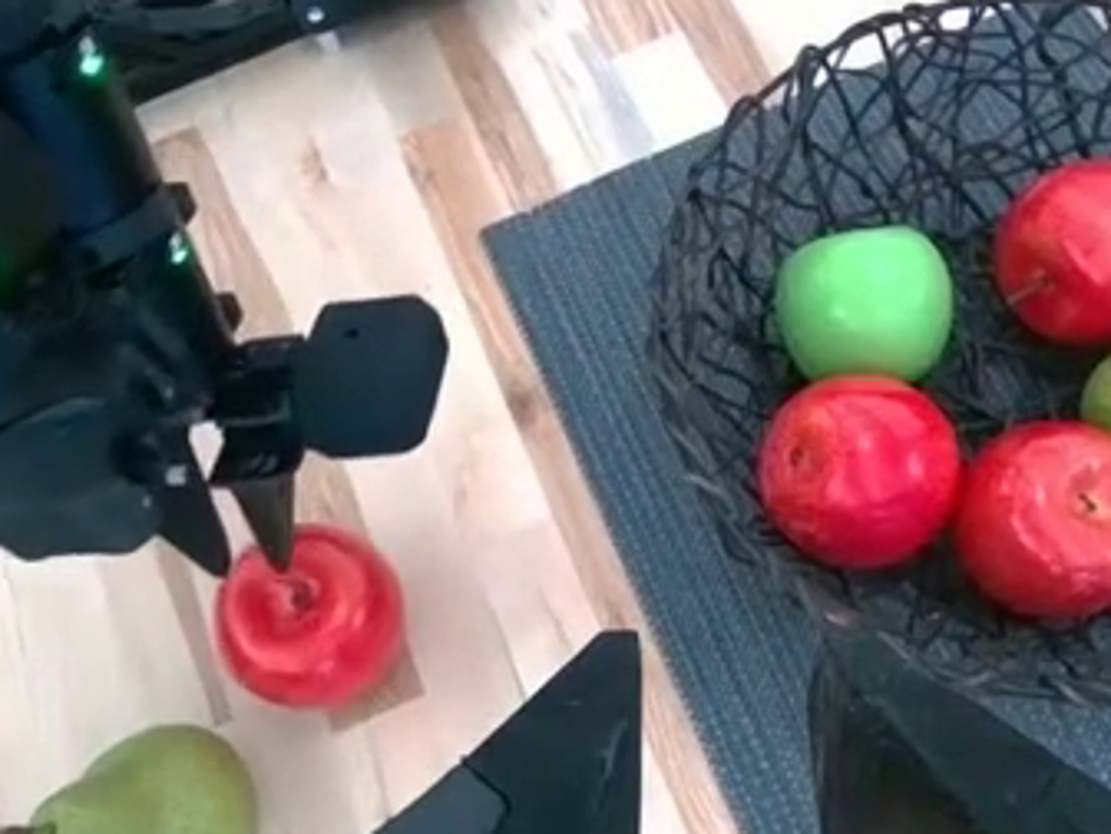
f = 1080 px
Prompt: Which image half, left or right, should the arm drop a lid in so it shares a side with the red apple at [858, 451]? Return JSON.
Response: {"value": "right"}

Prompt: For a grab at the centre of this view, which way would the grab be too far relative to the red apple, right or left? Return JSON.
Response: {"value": "left"}

